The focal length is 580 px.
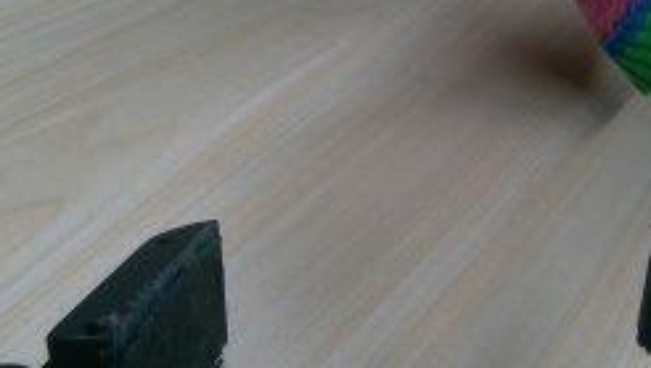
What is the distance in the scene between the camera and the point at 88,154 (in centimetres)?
18.4

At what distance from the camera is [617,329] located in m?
0.152

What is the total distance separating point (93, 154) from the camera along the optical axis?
184 mm

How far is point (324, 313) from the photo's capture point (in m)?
0.152

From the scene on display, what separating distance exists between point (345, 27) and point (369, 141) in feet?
0.205

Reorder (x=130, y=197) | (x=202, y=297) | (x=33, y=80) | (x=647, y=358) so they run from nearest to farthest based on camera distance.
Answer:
(x=202, y=297)
(x=647, y=358)
(x=130, y=197)
(x=33, y=80)

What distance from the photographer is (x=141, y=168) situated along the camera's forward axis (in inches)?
7.13

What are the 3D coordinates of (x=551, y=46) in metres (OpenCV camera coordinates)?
(0.094, -0.057, 0.235)

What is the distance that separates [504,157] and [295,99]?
0.247 ft

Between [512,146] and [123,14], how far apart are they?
153mm

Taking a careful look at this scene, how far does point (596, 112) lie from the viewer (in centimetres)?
21.0

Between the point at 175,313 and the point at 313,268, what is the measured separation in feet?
0.267

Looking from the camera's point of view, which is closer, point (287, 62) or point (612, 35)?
point (612, 35)

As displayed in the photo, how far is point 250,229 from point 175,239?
77mm

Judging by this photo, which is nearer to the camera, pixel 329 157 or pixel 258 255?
pixel 258 255

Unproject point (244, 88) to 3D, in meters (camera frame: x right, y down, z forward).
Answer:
(-0.028, -0.033, 0.207)

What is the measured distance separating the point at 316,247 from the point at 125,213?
55mm

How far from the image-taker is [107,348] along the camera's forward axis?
6.7 cm

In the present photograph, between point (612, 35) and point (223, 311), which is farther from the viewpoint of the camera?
point (612, 35)

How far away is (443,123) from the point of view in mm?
202

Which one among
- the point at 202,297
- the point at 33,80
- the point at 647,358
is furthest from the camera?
the point at 33,80

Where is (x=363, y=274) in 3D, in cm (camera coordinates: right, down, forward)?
(1.1, 2.5, 16.0)

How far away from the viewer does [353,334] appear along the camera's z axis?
0.487 ft
